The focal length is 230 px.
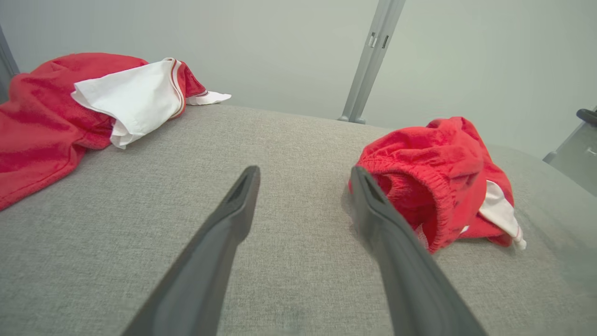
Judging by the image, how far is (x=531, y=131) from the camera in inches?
35.23

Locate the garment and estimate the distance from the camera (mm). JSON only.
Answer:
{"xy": [433, 177], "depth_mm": 168}

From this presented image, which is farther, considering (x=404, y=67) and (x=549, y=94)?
(x=549, y=94)

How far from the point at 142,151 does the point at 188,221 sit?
0.389 feet

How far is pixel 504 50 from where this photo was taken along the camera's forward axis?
2.269 ft

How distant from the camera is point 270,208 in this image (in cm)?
22.7

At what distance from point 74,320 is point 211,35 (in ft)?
2.117

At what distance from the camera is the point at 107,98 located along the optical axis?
0.796 ft

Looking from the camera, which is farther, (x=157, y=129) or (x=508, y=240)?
(x=157, y=129)

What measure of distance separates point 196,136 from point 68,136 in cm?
12.6

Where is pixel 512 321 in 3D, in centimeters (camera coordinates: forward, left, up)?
(18.4, -18.3, -13.9)

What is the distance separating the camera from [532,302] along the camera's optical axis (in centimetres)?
20.1

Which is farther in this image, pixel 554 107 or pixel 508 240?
pixel 554 107

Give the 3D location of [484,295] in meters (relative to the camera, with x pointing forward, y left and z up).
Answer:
(0.198, -0.167, -0.123)

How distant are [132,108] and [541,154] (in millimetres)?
1460

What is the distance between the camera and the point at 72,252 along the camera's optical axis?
0.163 metres

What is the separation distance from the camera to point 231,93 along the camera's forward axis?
0.702 m

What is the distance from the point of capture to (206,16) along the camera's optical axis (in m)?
0.576
